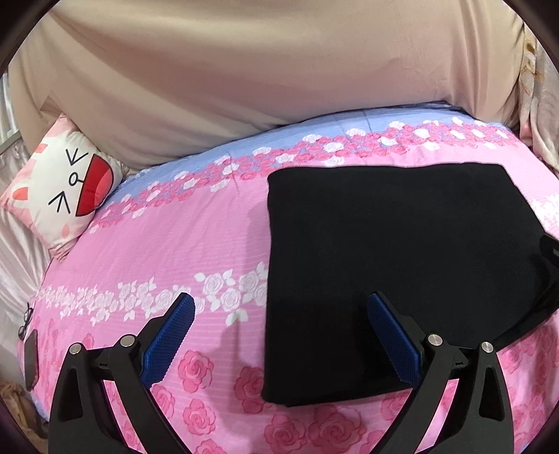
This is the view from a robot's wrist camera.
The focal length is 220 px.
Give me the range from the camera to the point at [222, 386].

The point at [222, 386] is at a depth of 0.132 metres.

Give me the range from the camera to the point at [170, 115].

The point at [170, 115] is at a depth of 0.391 metres.

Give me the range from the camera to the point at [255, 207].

The point at [255, 207] is at a depth of 0.279 metres.

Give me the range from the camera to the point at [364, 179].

The point at [364, 179] is at a depth of 0.196 metres.

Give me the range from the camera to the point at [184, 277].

The point at [184, 277] is at a depth of 0.222 metres.

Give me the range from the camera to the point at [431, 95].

The point at [431, 95] is at a depth of 0.341 metres.

